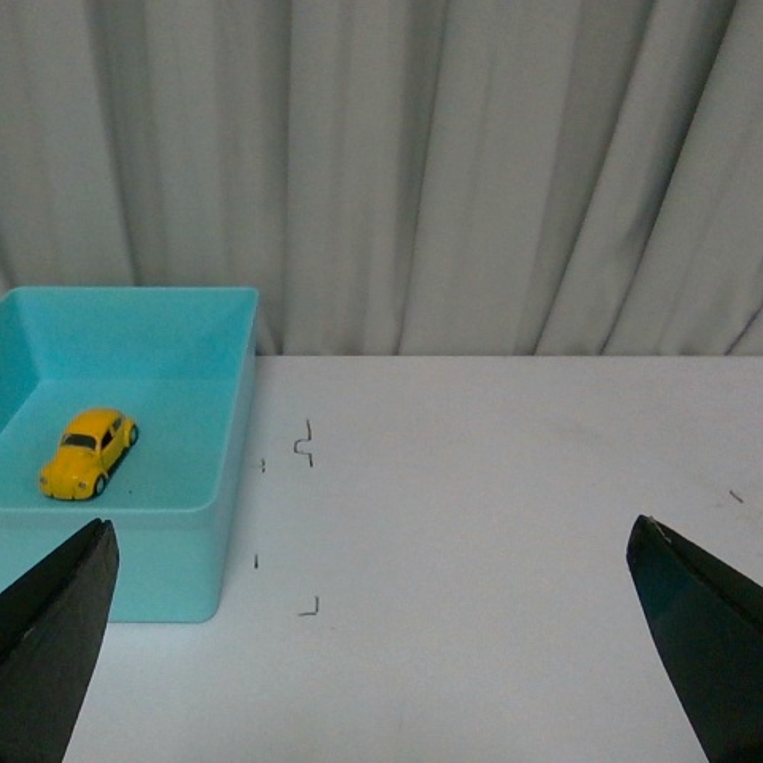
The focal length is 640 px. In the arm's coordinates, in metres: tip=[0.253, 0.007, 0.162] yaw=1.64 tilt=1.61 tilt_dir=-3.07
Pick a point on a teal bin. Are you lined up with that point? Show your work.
Teal bin: pixel (178, 549)
Going straight down, the gripper lands: below the picture
Error right in the picture ≈ -0.073 m
Error up in the picture ≈ 0.185 m
Picture right, in the arm's axes = (cos(yaw), sin(yaw)) = (cos(1.64), sin(1.64)) = (-0.069, 0.998)
Picture up, in the arm's axes = (-sin(yaw), cos(yaw)) = (-0.998, -0.069)
Move = error right · picture right + error up · picture up = -0.073 · (-0.069, 0.998) + 0.185 · (-0.998, -0.069) = (-0.180, -0.086) m
Goal = tip + move = (0.253, 0.007) + (-0.180, -0.086) = (0.073, -0.079) m
Distance to move = √((-0.180)² + (-0.086)²) = 0.199 m
Lined up (within 0.02 m)? 0.199 ≥ 0.02, so no
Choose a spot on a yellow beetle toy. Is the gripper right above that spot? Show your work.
Yellow beetle toy: pixel (88, 455)
Going straight down, the gripper lands: below the picture
Error right in the picture ≈ -0.166 m
Error up in the picture ≈ 0.318 m
Picture right, in the arm's axes = (cos(yaw), sin(yaw)) = (cos(1.64), sin(1.64)) = (-0.069, 0.998)
Picture up, in the arm's axes = (-sin(yaw), cos(yaw)) = (-0.998, -0.069)
Move = error right · picture right + error up · picture up = -0.166 · (-0.069, 0.998) + 0.318 · (-0.998, -0.069) = (-0.306, -0.188) m
Goal = tip + move = (0.253, 0.007) + (-0.306, -0.188) = (-0.053, -0.181) m
Distance to move = √((-0.306)² + (-0.188)²) = 0.359 m
Lined up (within 0.02 m)? 0.359 ≥ 0.02, so no
